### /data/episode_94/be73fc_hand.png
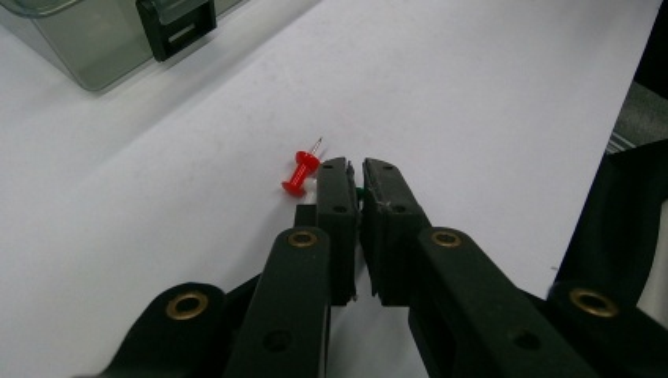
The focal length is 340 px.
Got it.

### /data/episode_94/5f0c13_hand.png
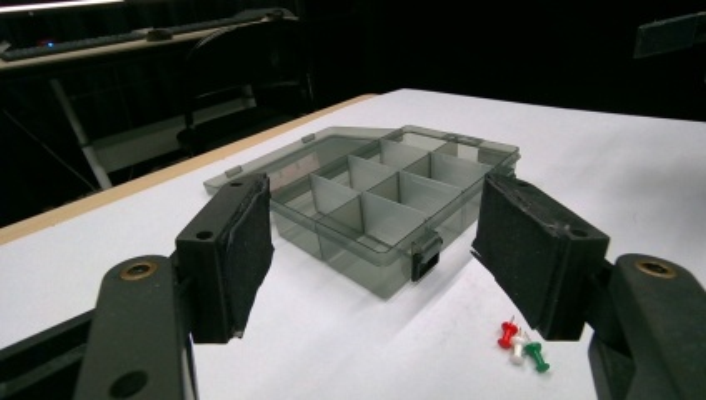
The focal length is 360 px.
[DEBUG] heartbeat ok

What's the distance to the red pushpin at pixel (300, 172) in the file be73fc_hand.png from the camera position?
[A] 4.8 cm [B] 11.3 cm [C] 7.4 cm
B
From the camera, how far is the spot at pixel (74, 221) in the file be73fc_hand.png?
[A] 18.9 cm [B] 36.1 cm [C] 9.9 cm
C
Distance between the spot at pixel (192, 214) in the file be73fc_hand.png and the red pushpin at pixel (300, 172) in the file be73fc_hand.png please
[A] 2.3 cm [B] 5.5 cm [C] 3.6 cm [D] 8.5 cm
C
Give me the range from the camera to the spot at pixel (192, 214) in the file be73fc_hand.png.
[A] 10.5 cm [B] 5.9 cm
A
